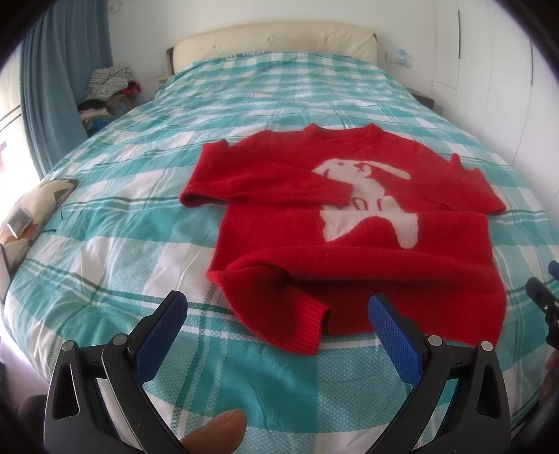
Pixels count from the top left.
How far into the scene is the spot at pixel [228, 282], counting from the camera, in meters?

0.152 meters

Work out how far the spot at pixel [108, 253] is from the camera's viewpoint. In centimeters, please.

21.9 centimeters

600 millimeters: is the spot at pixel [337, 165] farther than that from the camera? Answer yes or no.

no

